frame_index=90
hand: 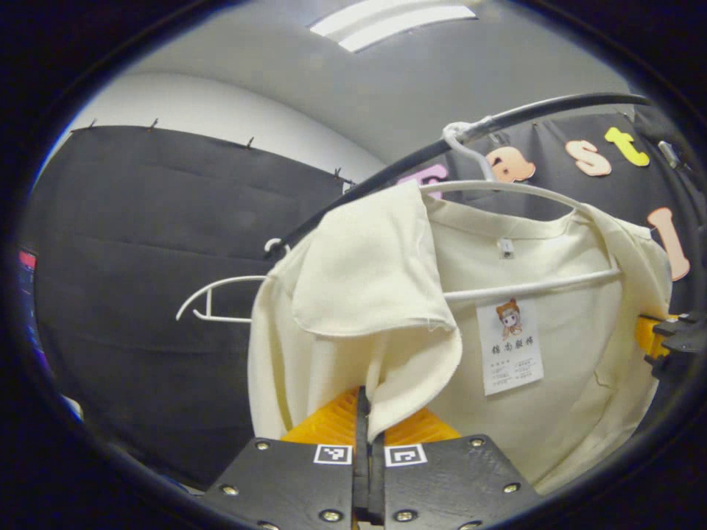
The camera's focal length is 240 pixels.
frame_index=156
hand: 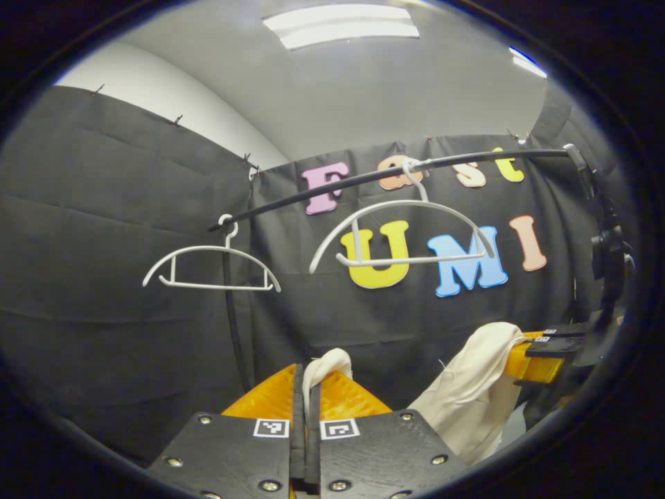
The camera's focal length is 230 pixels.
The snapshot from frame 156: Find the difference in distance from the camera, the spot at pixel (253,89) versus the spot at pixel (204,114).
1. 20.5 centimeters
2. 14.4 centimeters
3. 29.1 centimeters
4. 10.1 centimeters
3
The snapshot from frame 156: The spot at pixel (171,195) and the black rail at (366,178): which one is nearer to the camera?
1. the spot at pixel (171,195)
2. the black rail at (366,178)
2
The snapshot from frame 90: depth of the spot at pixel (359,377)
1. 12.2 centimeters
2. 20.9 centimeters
1
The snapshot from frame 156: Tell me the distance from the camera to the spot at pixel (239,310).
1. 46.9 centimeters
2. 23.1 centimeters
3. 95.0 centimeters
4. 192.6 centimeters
3
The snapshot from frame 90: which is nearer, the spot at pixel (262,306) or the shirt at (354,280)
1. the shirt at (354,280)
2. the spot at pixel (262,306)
1
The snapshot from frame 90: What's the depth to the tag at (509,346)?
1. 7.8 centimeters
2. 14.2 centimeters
2
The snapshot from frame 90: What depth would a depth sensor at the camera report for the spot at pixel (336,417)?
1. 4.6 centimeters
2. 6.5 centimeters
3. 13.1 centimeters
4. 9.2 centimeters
4
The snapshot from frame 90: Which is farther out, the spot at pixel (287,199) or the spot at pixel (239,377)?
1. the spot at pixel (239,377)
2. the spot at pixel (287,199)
2
